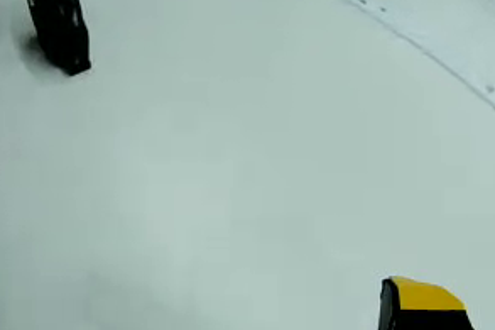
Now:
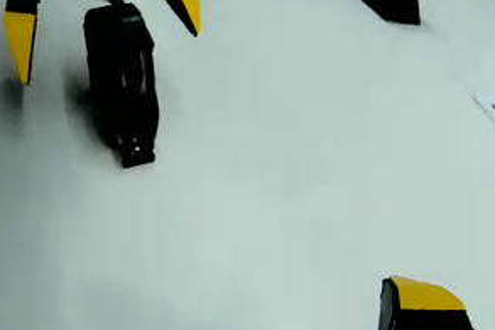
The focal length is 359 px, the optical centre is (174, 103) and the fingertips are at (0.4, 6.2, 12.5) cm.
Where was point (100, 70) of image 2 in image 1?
[42, 11]
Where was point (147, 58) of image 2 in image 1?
out of view
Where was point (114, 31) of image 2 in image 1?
out of view
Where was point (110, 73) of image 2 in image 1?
[50, 10]
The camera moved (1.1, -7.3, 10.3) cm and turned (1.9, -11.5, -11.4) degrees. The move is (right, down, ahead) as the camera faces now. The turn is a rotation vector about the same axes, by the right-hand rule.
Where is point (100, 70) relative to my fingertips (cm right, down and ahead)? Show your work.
Same point in image 1: (42, 11)
Lens distortion: too large to triangulate
Depth by eye ≈ 24.5 cm
Right of the camera ≈ -5.2 cm
Down from the camera ≈ -2.3 cm
From the fingertips = (right, down, depth) - fingertips = (-5.2, -2.3, 24.5) - (0.4, 6.2, 12.5) = (-5.6, -8.5, 12.0) cm
Between the fingers? no
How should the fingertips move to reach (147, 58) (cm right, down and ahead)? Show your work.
Same point in image 1: out of view, so can't triangulate
Depth by eye ≈ 25.0 cm
Right of the camera = (x - centre x) · depth / focal length = (147 - 174) · 25.0 / 359 = -1.9 cm
Down from the camera = (y - centre y) · depth / focal length = (58 - 103) · 25.0 / 359 = -3.1 cm
From the fingertips = (right, down, depth) - fingertips = (-1.9, -3.1, 25.0) - (0.4, 6.2, 12.5) = (-2.3, -9.3, 12.5) cm
Between the fingers? no
